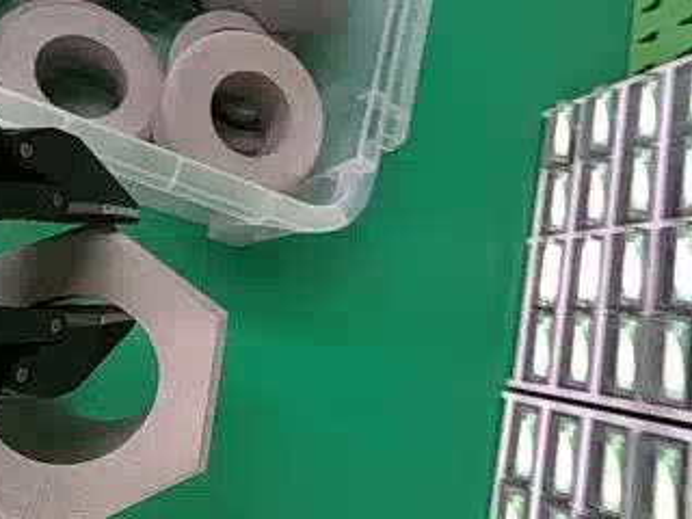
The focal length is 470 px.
<question>Which is farther from the spot the photo was taken from, the surface at (580, 305) or the hex nut at (184, 366)?</question>
<answer>surface at (580, 305)</answer>
<question>How far does the camera sit from the surface at (433, 444)? I need it in centimetres. Number only.</question>
<answer>45.4</answer>
<question>Depth reading at the surface at (249, 249)? I need it in centimetres. Number only.</question>
<answer>37.4</answer>
<question>Who's closer to the camera, the surface at (466, 327) or the surface at (634, 297)?</question>
<answer>surface at (634, 297)</answer>
<question>Is the camera closer to the surface at (639, 72) than to the surface at (463, 48)? Write 1 for yes and 0 for no.</question>
<answer>0</answer>
